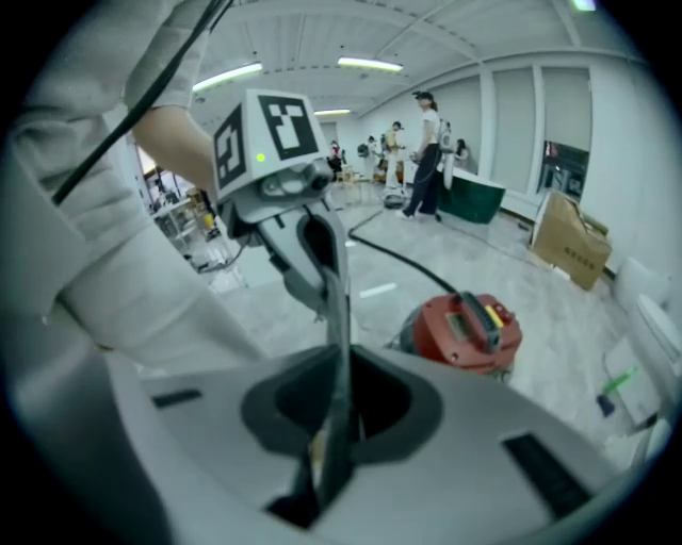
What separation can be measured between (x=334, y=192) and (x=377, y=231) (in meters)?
2.91

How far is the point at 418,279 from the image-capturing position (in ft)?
3.35

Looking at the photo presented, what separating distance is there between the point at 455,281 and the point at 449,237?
0.71 m

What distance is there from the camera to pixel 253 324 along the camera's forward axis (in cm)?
85.5

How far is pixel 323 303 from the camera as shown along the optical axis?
154 mm

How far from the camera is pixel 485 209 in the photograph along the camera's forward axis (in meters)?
1.55

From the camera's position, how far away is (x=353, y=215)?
2255mm

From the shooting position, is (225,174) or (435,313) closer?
(225,174)

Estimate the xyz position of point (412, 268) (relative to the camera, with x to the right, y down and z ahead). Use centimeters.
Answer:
(49.9, 0.3, 111.9)

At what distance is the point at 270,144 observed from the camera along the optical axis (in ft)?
0.30

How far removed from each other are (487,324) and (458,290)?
0.80m

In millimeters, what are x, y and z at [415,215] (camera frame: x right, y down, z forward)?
(961, -723, 2033)

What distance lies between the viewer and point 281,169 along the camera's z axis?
119mm

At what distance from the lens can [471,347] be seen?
23.5cm

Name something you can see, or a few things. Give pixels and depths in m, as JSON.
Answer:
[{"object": "vacuum cleaner", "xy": [465, 332], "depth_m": 0.262}]

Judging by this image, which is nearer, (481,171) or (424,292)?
(424,292)

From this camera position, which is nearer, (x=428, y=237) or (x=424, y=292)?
(x=424, y=292)

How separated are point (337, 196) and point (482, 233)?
2.99 m
